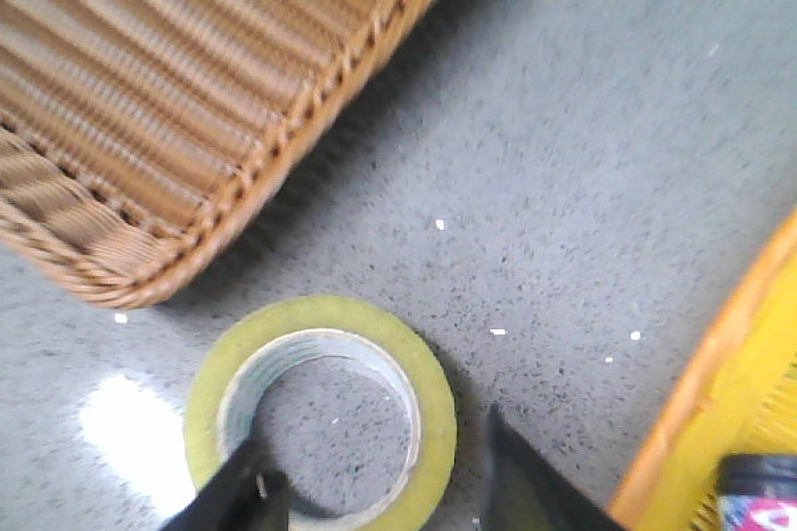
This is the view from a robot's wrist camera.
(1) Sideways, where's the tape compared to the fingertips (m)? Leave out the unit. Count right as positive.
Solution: -0.035
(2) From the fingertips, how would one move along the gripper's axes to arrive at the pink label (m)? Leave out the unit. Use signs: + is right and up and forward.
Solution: +0.143, -0.093, +0.105
